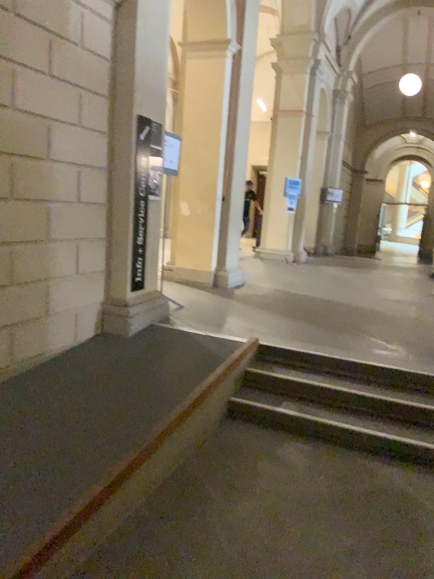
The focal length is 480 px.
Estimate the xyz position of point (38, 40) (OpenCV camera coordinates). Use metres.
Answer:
(-1.17, -1.60, 3.13)

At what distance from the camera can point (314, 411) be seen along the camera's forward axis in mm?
3494

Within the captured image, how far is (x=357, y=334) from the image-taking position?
179 inches

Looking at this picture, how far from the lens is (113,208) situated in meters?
4.11

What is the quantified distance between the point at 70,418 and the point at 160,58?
3.03m

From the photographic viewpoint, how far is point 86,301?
13.0ft

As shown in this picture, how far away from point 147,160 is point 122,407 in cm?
226

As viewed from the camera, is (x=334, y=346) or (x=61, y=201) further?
(x=334, y=346)

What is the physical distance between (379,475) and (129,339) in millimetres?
2199

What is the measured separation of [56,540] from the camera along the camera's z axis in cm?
186

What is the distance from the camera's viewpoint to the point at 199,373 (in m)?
3.44

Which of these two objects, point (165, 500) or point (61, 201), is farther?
point (61, 201)

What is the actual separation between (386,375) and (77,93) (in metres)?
3.20

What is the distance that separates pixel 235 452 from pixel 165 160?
8.72 ft

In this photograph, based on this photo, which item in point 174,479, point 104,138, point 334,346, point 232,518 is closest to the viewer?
point 232,518

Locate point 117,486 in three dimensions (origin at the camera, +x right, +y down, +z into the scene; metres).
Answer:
(-0.47, 0.93, 2.26)

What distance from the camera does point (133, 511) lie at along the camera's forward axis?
7.86 ft

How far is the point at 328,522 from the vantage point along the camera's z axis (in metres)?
2.45

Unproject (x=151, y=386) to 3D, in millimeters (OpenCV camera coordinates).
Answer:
(-448, 666, 3244)

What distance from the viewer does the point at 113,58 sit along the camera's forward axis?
3932 millimetres

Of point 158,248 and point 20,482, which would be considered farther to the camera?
point 158,248

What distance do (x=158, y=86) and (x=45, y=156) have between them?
1.37 metres

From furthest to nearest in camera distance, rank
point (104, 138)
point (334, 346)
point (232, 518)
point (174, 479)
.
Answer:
point (334, 346)
point (104, 138)
point (174, 479)
point (232, 518)
